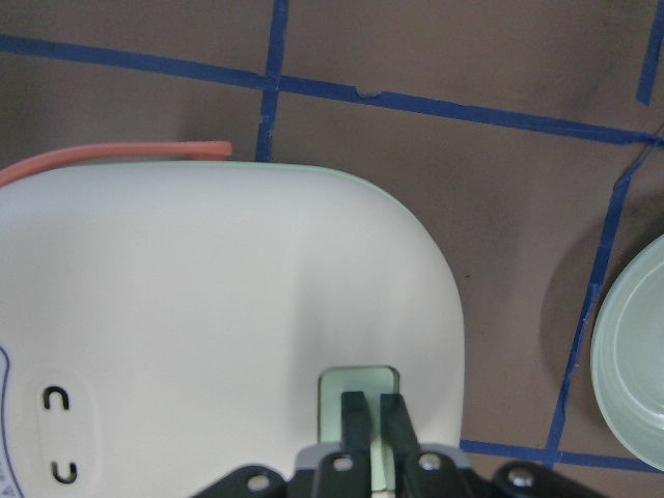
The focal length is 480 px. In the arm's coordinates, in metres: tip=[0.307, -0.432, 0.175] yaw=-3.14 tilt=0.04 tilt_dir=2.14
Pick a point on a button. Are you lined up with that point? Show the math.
Button: pixel (334, 387)
Where the gripper would land: (346, 299)
Error right in the image ≈ -0.011 m
Error up in the image ≈ 0.013 m (as if seen from straight overhead; perspective puts the point's pixel below the landing spot)
Image right, in the arm's axes = (cos(yaw), sin(yaw)) = (cos(-3.14), sin(-3.14)) = (-1.000, -0.002)
Image up, in the arm's axes = (-sin(yaw), cos(yaw)) = (0.002, -1.000)
Move = error right × image right + error up × image up = -0.011 × (-1.000, -0.002) + 0.013 × (0.002, -1.000) = (0.011, -0.013) m
Goal = tip + move = (0.307, -0.432) + (0.011, -0.013) = (0.318, -0.445) m
Length of the move = √(0.011² + (-0.013)²) = 0.017 m
Lined up (within 0.02 m)? 0.017 < 0.02, so yes
